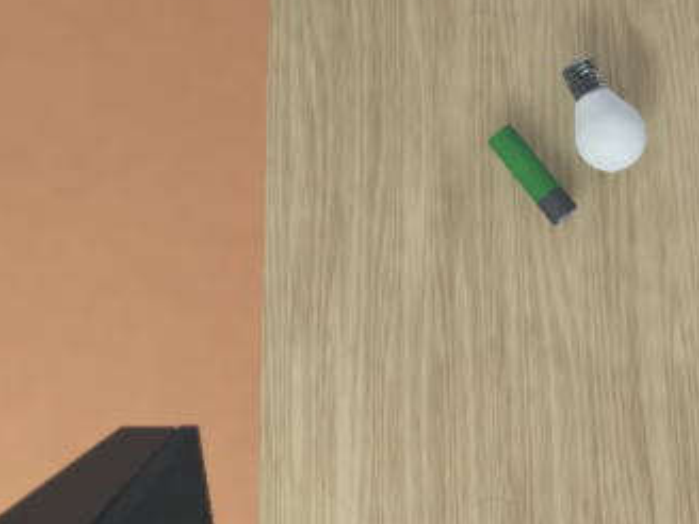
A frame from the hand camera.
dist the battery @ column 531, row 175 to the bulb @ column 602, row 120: 0.041 metres.
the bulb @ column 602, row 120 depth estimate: 0.340 metres.
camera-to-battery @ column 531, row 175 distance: 0.360 metres.
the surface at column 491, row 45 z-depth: 0.385 metres.
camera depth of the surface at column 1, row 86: 0.424 metres.
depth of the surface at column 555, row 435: 0.358 metres.
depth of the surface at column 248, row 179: 0.398 metres.
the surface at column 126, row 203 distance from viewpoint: 0.406 metres.
